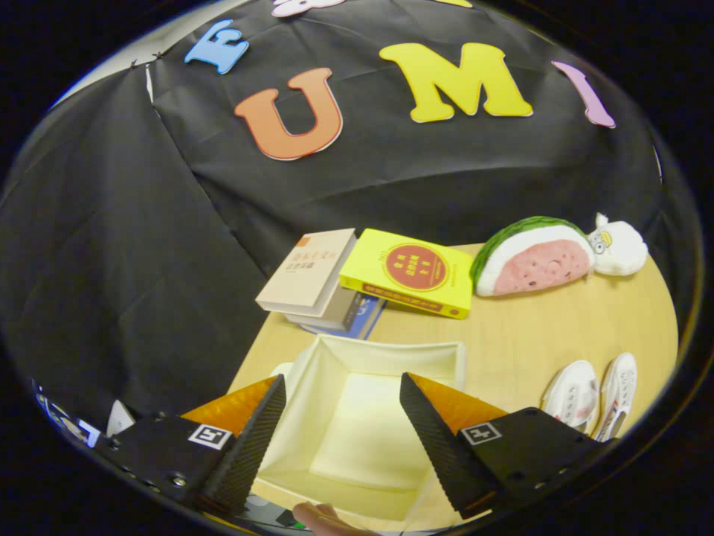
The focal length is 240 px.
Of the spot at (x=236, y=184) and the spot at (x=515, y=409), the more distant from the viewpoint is the spot at (x=236, y=184).
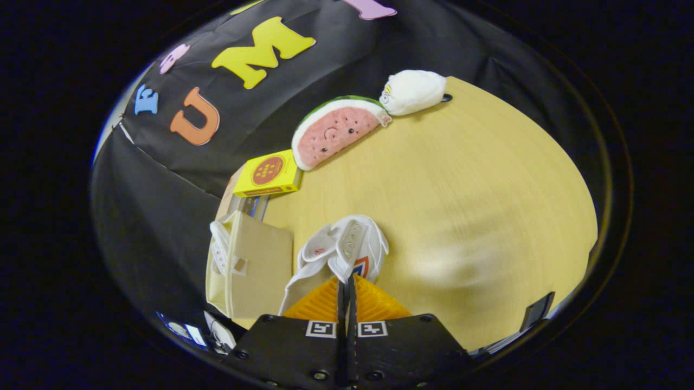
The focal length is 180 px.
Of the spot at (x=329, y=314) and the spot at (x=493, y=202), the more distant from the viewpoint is the spot at (x=493, y=202).
